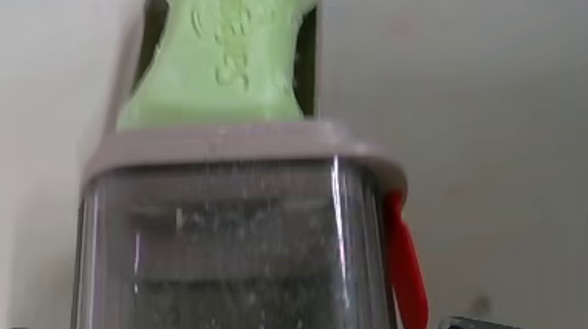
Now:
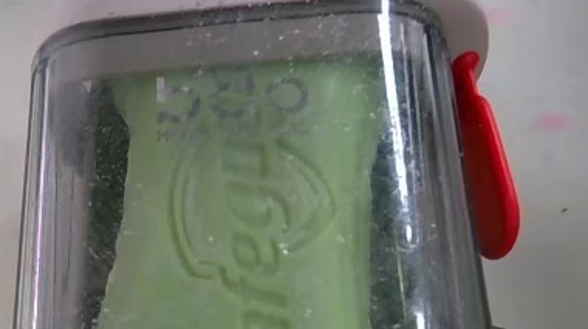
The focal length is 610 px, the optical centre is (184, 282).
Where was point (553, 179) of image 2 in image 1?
[400, 62]
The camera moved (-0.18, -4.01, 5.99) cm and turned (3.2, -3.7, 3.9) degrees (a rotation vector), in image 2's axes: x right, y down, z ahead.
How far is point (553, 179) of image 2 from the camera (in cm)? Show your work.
Same point in image 1: (400, 62)
Lens distortion: small
Without the rotation = (400, 62) rotated by (-3.2, 3.7, -3.9) degrees = (426, 79)
Parallax in x = 426 − 553 = -127 px
Pixels from centre = 426 − 184 = 242 px
Depth = (focal length × move right − pixels from centre × move ahead) / parallax = (610 × (-0.18) − 242 × 5.99) / (-127) = (-109.8 − 1449.58) / (-127) = -1559.38 / (-127) = 12.3 cm
